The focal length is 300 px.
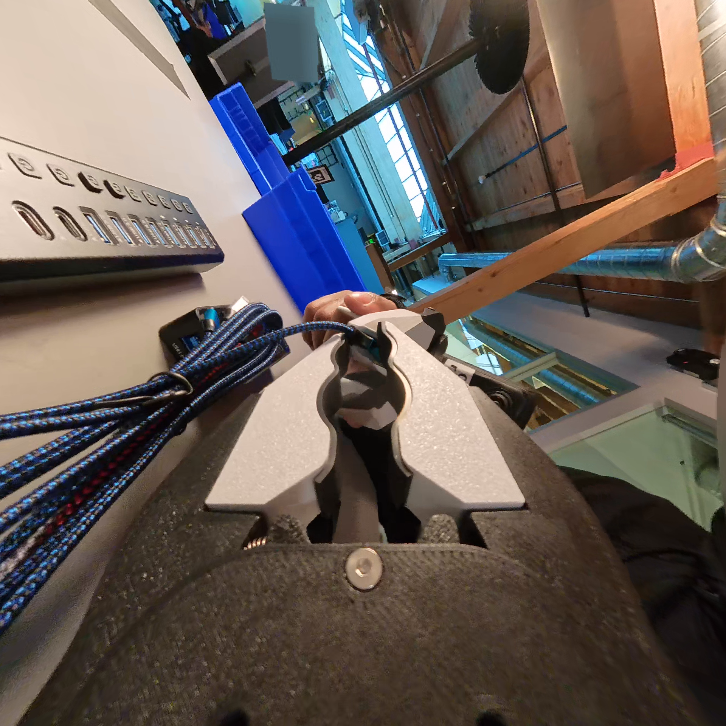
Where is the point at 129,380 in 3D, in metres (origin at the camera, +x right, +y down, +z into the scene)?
(-0.102, 0.008, 0.133)

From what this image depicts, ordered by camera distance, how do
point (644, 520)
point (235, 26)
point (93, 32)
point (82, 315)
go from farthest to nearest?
point (235, 26) > point (644, 520) > point (93, 32) > point (82, 315)

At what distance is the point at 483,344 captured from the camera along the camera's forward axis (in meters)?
4.985

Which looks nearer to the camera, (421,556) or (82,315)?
(421,556)

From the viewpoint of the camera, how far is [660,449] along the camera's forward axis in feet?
6.822

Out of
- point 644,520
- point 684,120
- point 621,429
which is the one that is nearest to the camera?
point 644,520

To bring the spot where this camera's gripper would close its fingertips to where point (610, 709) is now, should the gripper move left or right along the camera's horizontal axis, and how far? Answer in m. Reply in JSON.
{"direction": "right", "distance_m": 0.031}

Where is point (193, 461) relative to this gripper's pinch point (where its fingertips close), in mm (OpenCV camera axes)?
(-41, 39, -79)

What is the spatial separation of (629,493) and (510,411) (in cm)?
26.2

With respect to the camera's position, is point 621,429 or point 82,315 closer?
point 82,315

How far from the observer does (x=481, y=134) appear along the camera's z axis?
430.9cm

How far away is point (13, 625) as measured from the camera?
73 millimetres

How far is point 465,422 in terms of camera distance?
84 mm

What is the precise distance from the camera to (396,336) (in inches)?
4.83

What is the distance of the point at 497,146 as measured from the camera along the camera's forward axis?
411.5 cm

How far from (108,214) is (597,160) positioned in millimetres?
2497

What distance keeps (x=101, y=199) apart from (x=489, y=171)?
556.6 cm

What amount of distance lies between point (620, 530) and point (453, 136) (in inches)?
240.69

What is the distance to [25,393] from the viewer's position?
9.6 cm

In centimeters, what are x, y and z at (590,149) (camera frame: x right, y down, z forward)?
(133.1, -124.7, 178.3)

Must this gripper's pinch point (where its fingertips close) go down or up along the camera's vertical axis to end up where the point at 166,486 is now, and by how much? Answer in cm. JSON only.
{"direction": "down", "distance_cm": 4.3}

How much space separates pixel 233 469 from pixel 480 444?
60 millimetres

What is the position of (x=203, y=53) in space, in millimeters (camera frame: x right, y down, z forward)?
(-785, -1526, 1504)

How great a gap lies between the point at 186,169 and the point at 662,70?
2696 mm

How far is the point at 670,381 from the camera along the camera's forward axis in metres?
2.144

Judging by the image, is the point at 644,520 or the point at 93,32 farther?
the point at 644,520

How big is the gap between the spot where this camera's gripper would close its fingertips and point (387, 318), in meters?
0.021
